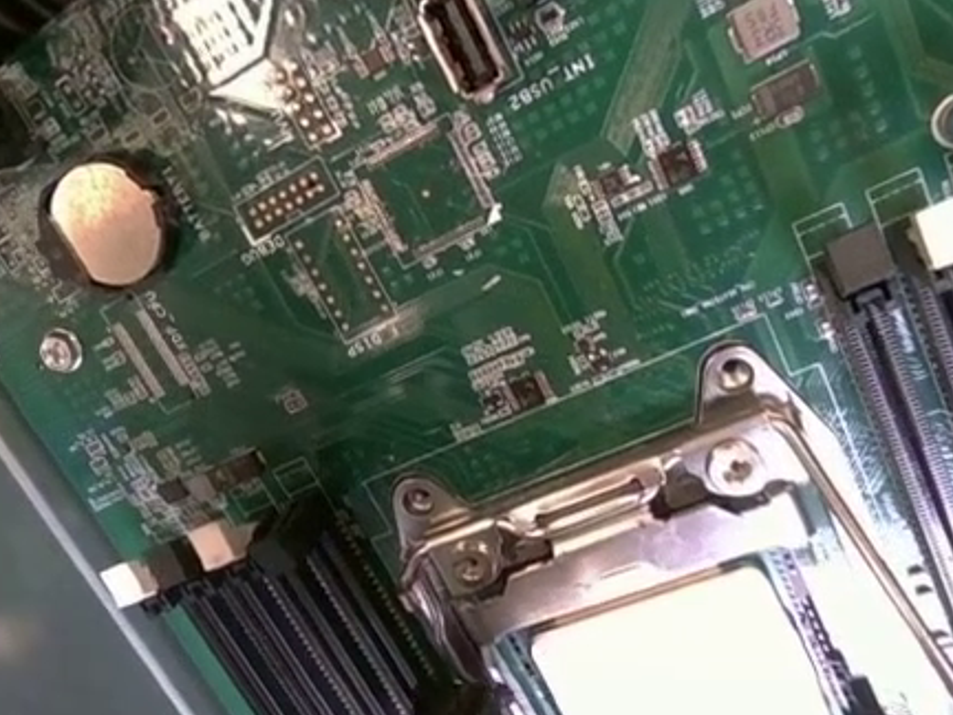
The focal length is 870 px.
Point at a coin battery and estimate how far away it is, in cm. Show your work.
Position in the image: (104, 223)
Opposite edges: (64, 178), (156, 270)
Apparent size = sqrt((156 - 64)**2 + (270 - 178)**2) = 130 px
Actual size ~ 2.1 cm
Distance = focal length * actual size / apparent size = 870 * 2.1 / 130 = 14.1 cm
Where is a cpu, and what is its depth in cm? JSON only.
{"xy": [678, 665], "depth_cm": 14.7}
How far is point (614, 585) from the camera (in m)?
0.145
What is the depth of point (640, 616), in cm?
14.5
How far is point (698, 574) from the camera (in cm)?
14.1
